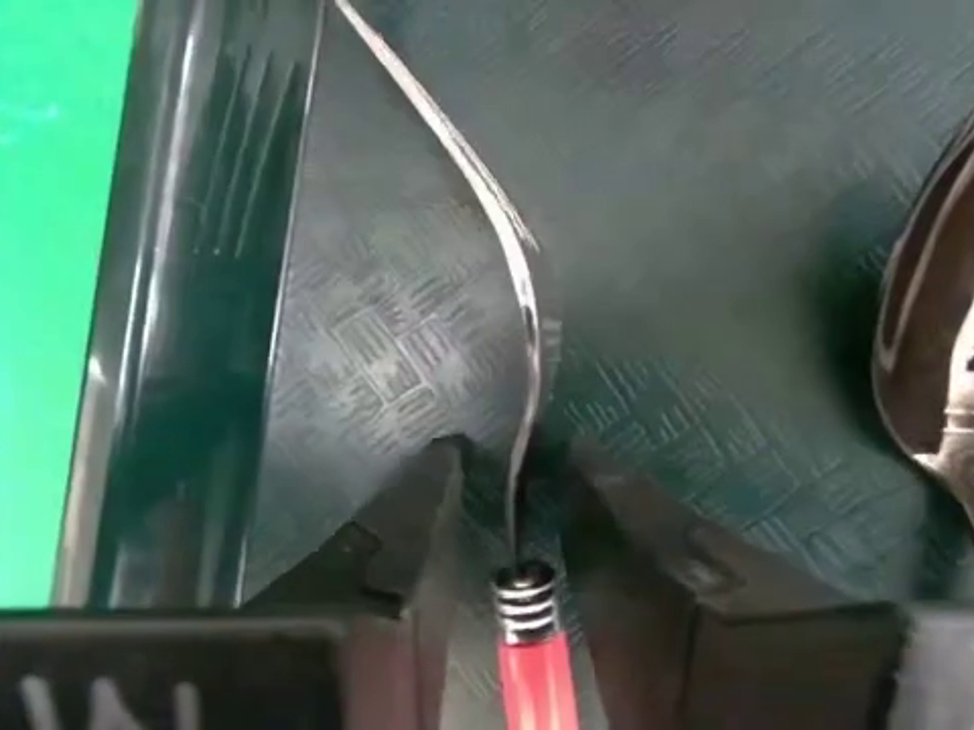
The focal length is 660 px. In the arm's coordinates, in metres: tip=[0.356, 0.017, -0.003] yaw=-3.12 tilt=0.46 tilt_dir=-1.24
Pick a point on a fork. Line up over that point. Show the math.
Fork: at (528, 633)
Spot straight below the gripper: (527, 472)
Gap right in the picture: about 0.000 m
Gap up in the picture: about -0.025 m
Picture right, in the arm's axes = (cos(yaw), sin(yaw)) = (cos(-3.12), sin(-3.12)) = (-1.000, -0.022)
Picture up, in the arm's axes = (-sin(yaw), cos(yaw)) = (0.022, -1.000)
Move = gap right * picture right + gap up * picture up = 0.000 * (-1.000, -0.022) + (-0.025) * (0.022, -1.000) = (-0.001, 0.025) m
Goal = tip + move = (0.356, 0.017) + (-0.001, 0.025) = (0.355, 0.042) m
Distance to move = sqrt((-0.001)^2 + 0.025^2) = 0.025 m
Lined up before moving (within 0.02 m)? 0.025 >= 0.02, so no
